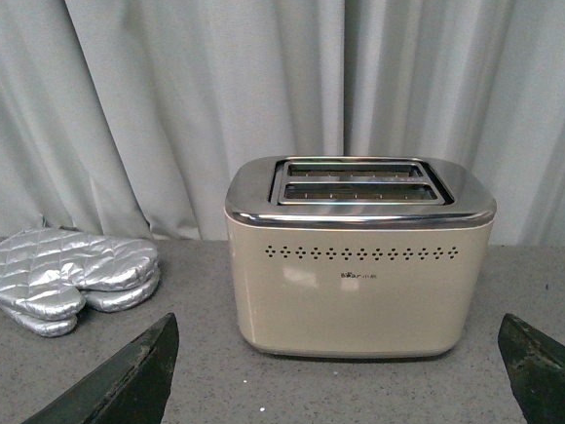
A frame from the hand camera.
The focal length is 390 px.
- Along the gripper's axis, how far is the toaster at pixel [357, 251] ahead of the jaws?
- About 20.4cm
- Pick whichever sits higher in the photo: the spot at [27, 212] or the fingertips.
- The spot at [27, 212]
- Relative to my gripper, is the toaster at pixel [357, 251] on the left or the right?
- Right
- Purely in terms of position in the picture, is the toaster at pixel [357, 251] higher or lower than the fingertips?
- Higher
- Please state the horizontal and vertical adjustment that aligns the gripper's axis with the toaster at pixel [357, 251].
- Right: 4.2cm; down: 10.7cm
